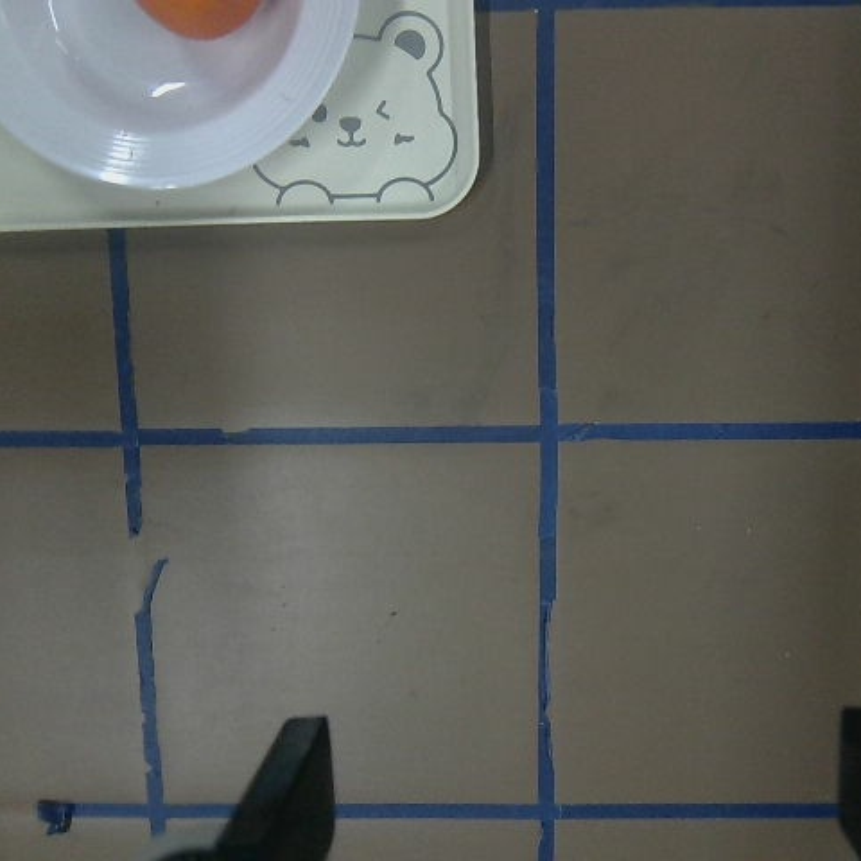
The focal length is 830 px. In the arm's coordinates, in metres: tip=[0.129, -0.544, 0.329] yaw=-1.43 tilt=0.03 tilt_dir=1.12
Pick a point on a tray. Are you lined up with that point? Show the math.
Tray: pixel (390, 151)
Where the gripper would land: (553, 485)
Offset right in the picture ≈ -0.087 m
Offset up in the picture ≈ 0.189 m
Picture right, in the arm's axes = (cos(yaw), sin(yaw)) = (cos(-1.43), sin(-1.43)) = (0.140, -0.990)
Picture up, in the arm's axes = (-sin(yaw), cos(yaw)) = (0.990, 0.140)
Move = offset right × picture right + offset up × picture up = -0.087 × (0.140, -0.990) + 0.189 × (0.990, 0.140) = (0.175, 0.113) m
New position = tip + move = (0.129, -0.544) + (0.175, 0.113) = (0.304, -0.431) m
Length of the move = √(0.175² + 0.113²) = 0.208 m
Lined up (within 0.02 m)? 0.208 ≥ 0.02, so no
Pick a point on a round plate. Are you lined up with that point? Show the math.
Round plate: pixel (130, 103)
Where the gripper would land: (553, 485)
Offset right in the picture ≈ -0.230 m
Offset up in the picture ≈ 0.218 m
Picture right, in the arm's axes = (cos(yaw), sin(yaw)) = (cos(-1.43), sin(-1.43)) = (0.140, -0.990)
Picture up, in the arm's axes = (-sin(yaw), cos(yaw)) = (0.990, 0.140)
Move = offset right × picture right + offset up × picture up = -0.230 × (0.140, -0.990) + 0.218 × (0.990, 0.140) = (0.184, 0.258) m
New position = tip + move = (0.129, -0.544) + (0.184, 0.258) = (0.313, -0.286) m
Length of the move = √(0.184² + 0.258²) = 0.317 m
Lined up (within 0.02 m)? 0.317 ≥ 0.02, so no
